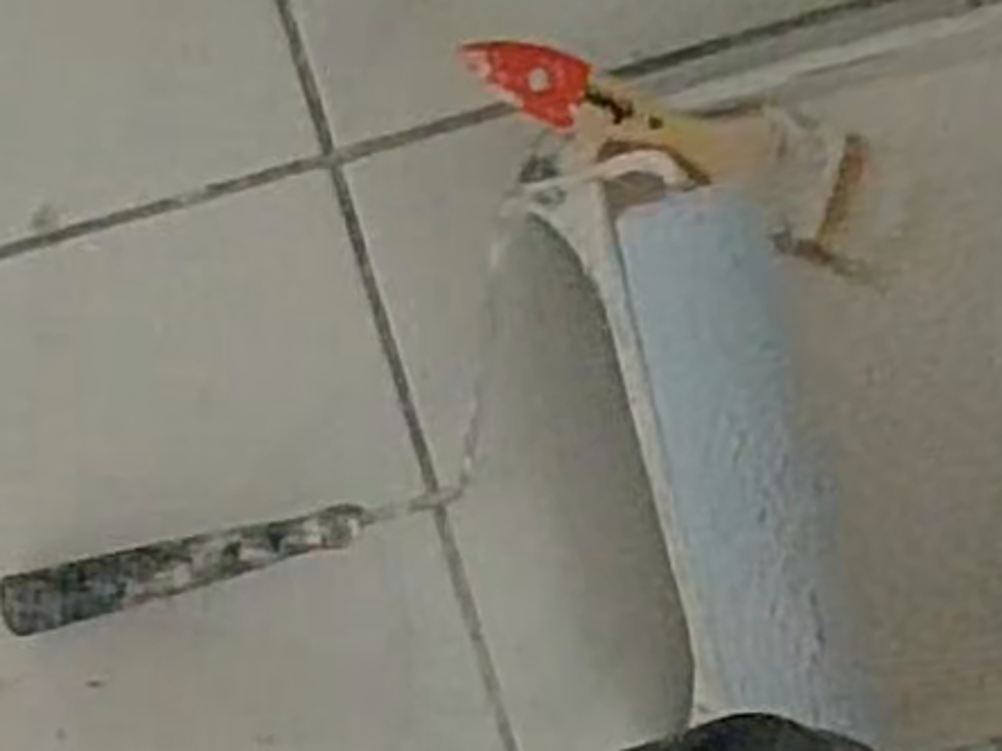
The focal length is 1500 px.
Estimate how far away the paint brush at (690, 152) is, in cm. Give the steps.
Edge pixels: (464, 63), (865, 188)
True span across the line of sight ≈ 16.0 cm
Apparent span = √((865 - 464)² + (188 - 63)²) = 420 px
Depth = focal length · true span / apparent span = 1500 · 16.0 / 420 = 57.1 cm
